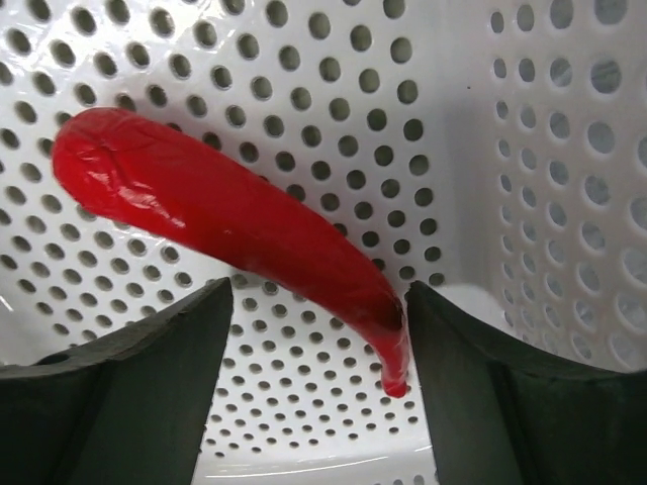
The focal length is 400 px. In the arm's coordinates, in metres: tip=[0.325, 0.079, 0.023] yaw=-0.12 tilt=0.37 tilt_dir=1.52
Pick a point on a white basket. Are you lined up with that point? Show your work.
White basket: at (468, 133)
Spot straight below the gripper: (318, 278)
Error right in the image ≈ 0.049 m
Error up in the image ≈ 0.056 m
Image right, in the arm's axes = (cos(yaw), sin(yaw)) = (cos(-0.12), sin(-0.12)) = (0.993, -0.120)
Image up, in the arm's axes = (-sin(yaw), cos(yaw)) = (0.120, 0.993)
Move = error right × image right + error up × image up = 0.049 × (0.993, -0.120) + 0.056 × (0.120, 0.993) = (0.055, 0.050) m
Goal = tip + move = (0.325, 0.079) + (0.055, 0.050) = (0.380, 0.129) m
Distance to move = √(0.055² + 0.050²) = 0.074 m
Lined up (within 0.02 m)? 0.074 ≥ 0.02, so no
